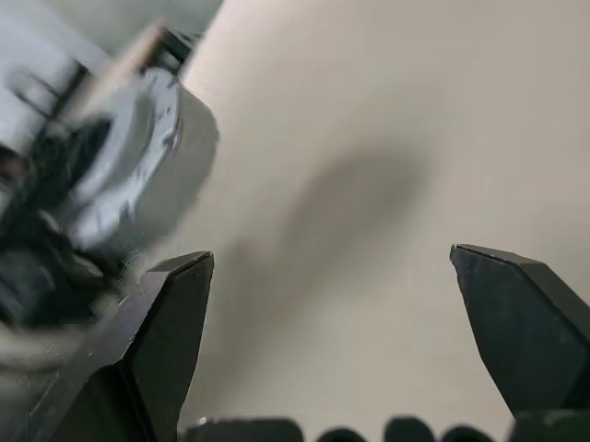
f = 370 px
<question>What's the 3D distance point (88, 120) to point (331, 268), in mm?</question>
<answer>148 mm.</answer>
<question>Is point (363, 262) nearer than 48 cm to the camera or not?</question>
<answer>Yes.</answer>
